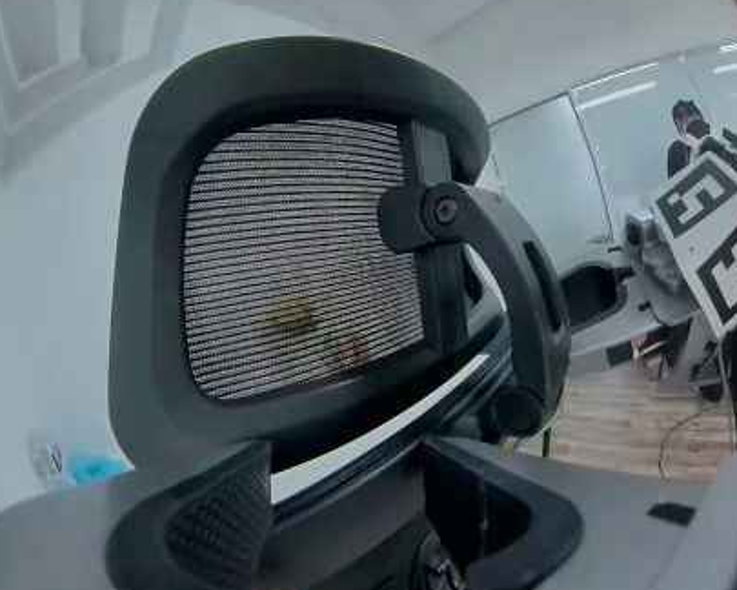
**Please give distance of pixel <541, 215> from pixel <497, 179>. Give it in meters. Answer in JSON.**
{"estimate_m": 0.50}

**Where in the image do you see a chair, and how far from the camera (in meters)? Answer in JSON.**
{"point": [293, 257], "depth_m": 0.12}

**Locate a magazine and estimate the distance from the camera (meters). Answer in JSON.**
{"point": null, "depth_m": null}

